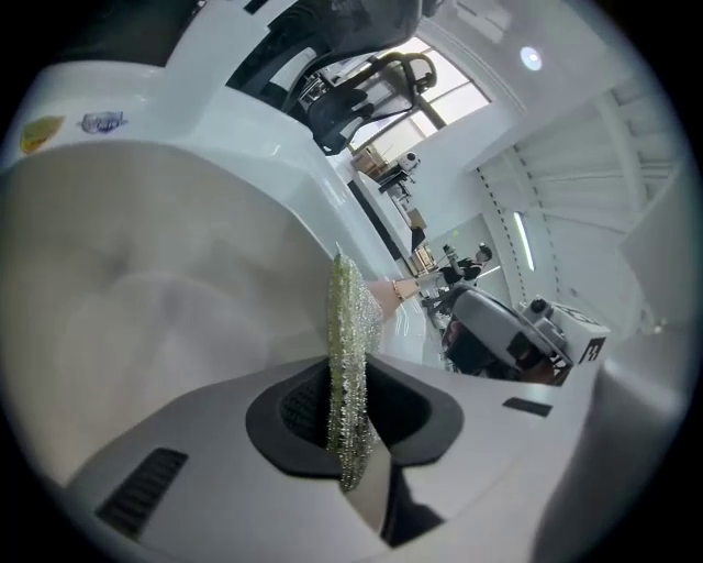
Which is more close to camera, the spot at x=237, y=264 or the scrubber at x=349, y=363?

the scrubber at x=349, y=363

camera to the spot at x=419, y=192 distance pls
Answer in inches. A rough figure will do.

148 inches

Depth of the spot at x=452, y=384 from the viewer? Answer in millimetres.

59 millimetres

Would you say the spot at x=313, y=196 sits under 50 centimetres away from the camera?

yes

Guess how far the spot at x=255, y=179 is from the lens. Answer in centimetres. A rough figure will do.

18 centimetres

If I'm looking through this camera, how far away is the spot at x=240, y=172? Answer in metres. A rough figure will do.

0.15 metres

